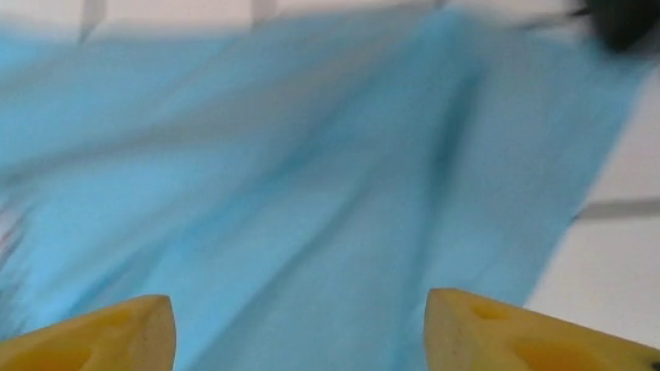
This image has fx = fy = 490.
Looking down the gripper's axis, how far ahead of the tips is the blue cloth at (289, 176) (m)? 0.134
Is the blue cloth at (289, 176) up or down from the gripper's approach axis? down
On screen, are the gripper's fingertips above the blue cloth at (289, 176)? no
